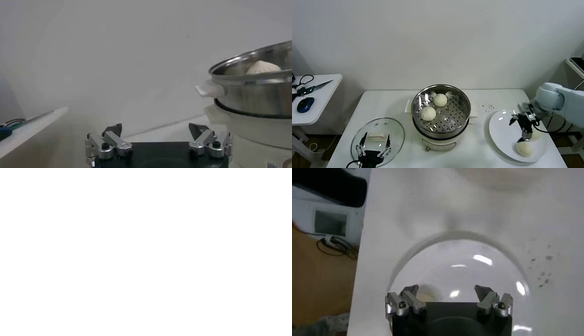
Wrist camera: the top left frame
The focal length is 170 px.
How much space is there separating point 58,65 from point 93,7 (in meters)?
0.263

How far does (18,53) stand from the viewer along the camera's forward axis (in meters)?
0.666

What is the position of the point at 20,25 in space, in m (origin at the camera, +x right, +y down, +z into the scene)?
(-0.487, -0.227, 0.647)

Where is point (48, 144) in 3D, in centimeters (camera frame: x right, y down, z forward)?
(-42.7, 26.7, 72.7)

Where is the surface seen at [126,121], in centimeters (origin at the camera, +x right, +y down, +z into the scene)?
(-8.0, 15.7, 69.9)

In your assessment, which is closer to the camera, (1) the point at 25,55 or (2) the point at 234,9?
(2) the point at 234,9

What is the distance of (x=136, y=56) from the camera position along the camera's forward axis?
2.133ft

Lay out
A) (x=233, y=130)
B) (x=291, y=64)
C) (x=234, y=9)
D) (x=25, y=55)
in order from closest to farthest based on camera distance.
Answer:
(x=233, y=130) < (x=291, y=64) < (x=234, y=9) < (x=25, y=55)

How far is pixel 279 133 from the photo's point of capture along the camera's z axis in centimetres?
25.8

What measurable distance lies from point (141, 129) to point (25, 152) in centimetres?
53.3

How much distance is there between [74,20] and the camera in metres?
0.635

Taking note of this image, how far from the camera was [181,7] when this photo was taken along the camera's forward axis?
2.006 feet

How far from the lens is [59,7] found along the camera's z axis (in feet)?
2.065

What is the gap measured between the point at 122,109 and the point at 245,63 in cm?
46.9

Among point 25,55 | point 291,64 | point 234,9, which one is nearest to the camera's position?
point 291,64

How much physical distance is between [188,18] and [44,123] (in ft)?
1.943

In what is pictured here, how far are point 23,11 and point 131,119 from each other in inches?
23.02

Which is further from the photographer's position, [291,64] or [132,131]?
[132,131]

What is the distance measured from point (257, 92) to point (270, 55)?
0.842 feet

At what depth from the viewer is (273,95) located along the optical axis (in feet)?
0.800

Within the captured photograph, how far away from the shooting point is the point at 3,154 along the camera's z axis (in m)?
0.343

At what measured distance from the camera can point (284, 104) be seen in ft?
0.780

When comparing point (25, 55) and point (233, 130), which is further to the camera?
point (25, 55)
